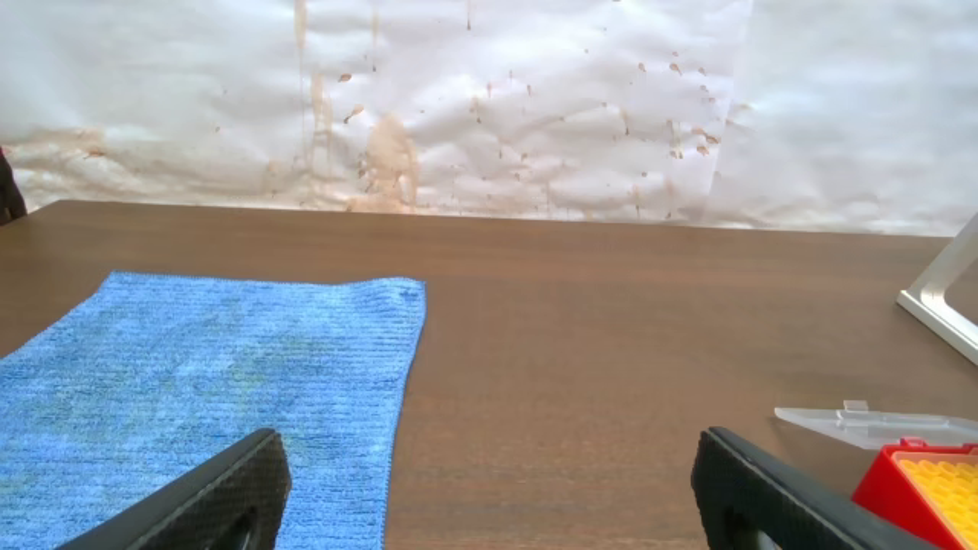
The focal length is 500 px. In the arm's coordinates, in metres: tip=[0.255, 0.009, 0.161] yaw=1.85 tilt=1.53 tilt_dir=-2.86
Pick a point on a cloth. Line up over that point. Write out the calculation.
Cloth: at (200, 384)
Going straight down, the gripper lands: below the picture
Gap right in the picture ≈ -0.201 m
Gap up in the picture ≈ 0.185 m
Picture right, in the arm's axes = (cos(yaw), sin(yaw)) = (cos(1.85), sin(1.85)) = (-0.276, 0.961)
Picture up, in the arm's axes = (-sin(yaw), cos(yaw)) = (-0.961, -0.276)
Move = gap right * picture right + gap up * picture up = -0.201 * (-0.276, 0.961) + 0.185 * (-0.961, -0.276) = (-0.122, -0.244) m
Target = tip + move = (0.255, 0.009) + (-0.122, -0.244) = (0.133, -0.235) m
Distance to move = sqrt((-0.122)^2 + (-0.244)^2) = 0.273 m
Lined up already (within 0.02 m)? 0.273 >= 0.02, so no
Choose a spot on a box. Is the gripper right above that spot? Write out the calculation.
Box: at (925, 482)
Going straight down, the gripper lands: below the picture
Gap right in the picture ≈ 0.208 m
Gap up in the picture ≈ 0.101 m
Picture right, in the arm's axes = (cos(yaw), sin(yaw)) = (cos(1.85), sin(1.85)) = (-0.276, 0.961)
Picture up, in the arm's axes = (-sin(yaw), cos(yaw)) = (-0.961, -0.276)
Move = gap right * picture right + gap up * picture up = 0.208 * (-0.276, 0.961) + 0.101 * (-0.961, -0.276) = (-0.154, 0.172) m
Target = tip + move = (0.255, 0.009) + (-0.154, 0.172) = (0.101, 0.181) m
Distance to move = sqrt((-0.154)^2 + 0.172^2) = 0.231 m
Lined up (within 0.02 m)? 0.231 >= 0.02, so no
